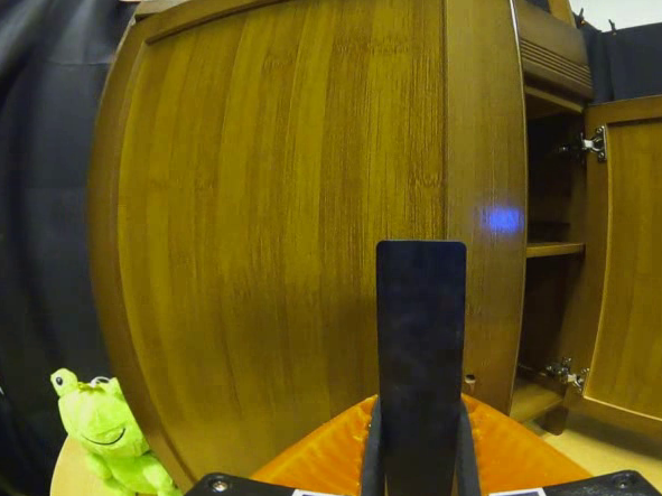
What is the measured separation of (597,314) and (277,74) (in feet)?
1.42

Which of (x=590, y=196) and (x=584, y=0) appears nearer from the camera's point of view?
(x=590, y=196)

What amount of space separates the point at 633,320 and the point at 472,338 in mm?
326

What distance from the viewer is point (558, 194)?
381 millimetres

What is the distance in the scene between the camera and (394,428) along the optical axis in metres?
0.11

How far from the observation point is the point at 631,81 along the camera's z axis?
2.202 feet

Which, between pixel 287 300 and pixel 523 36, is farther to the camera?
pixel 523 36

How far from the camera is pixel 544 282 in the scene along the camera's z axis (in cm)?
41.6

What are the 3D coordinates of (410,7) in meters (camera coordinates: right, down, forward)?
(0.030, -0.131, 0.132)

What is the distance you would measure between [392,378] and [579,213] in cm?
37.8

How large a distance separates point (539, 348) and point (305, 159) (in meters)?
0.46

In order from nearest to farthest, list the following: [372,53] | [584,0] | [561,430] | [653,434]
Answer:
[372,53] → [653,434] → [561,430] → [584,0]

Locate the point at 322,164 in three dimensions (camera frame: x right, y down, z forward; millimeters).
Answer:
(-5, -41, 152)

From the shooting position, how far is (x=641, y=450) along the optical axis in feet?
0.93

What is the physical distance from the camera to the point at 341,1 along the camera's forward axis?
14.0 centimetres

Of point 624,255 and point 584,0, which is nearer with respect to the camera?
point 624,255

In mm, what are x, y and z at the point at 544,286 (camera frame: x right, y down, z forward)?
(284, 61, 416)

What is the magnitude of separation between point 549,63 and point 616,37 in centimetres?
89.9

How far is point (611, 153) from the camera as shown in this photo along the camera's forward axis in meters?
0.30

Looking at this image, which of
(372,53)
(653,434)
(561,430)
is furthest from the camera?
(561,430)

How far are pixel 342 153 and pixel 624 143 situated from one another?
34.6 cm

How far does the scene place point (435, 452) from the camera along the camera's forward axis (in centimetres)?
10.5

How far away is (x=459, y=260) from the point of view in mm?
100
